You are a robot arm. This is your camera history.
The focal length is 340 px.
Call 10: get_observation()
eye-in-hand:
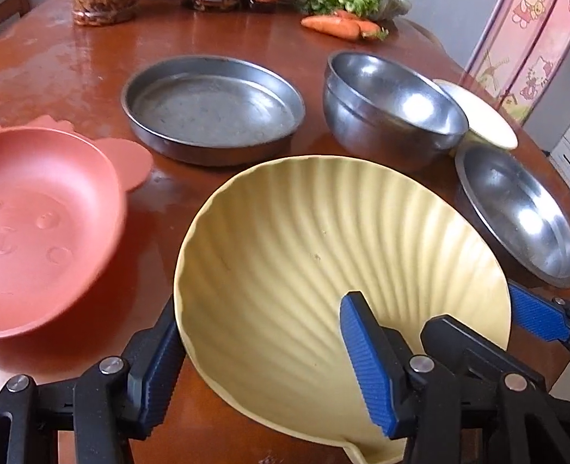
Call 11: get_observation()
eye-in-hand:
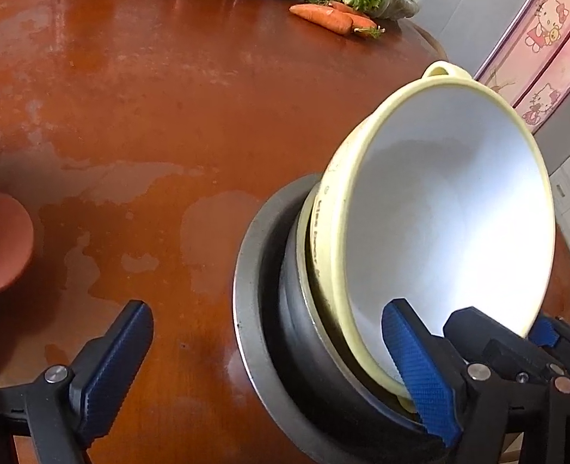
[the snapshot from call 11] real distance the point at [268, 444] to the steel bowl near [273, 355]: 5.4 cm
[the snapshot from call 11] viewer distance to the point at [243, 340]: 10.2 cm
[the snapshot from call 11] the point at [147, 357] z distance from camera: 12.5 cm
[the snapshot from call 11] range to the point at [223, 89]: 24.4 cm
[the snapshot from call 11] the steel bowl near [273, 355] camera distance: 10.3 cm
